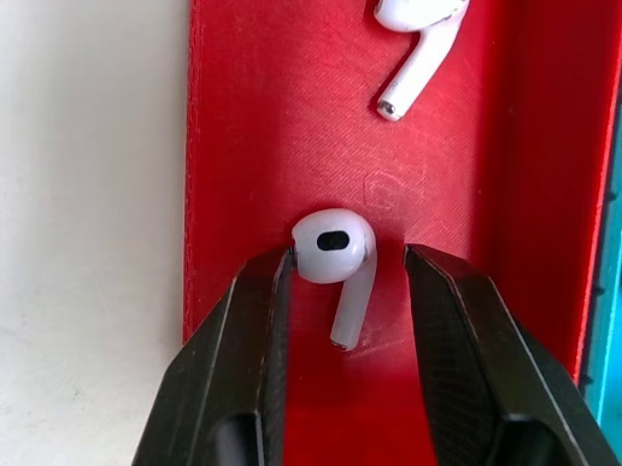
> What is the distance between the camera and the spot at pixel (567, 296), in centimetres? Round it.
9cm
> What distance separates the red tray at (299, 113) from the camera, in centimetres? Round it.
11cm
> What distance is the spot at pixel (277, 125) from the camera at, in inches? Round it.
4in
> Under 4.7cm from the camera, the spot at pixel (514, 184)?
no
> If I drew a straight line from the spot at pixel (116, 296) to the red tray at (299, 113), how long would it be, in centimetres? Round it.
6cm
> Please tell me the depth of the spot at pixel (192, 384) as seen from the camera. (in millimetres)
63mm
